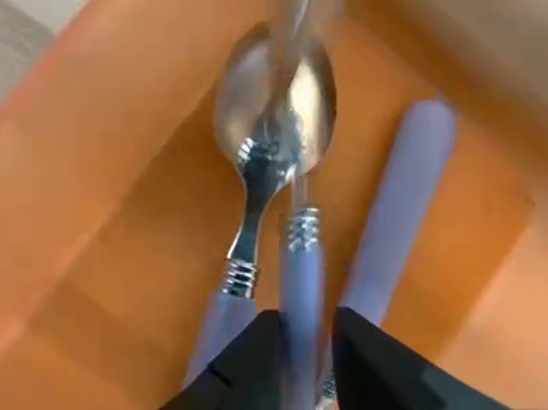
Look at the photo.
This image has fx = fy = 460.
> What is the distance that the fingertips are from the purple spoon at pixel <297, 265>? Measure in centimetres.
1.7 cm
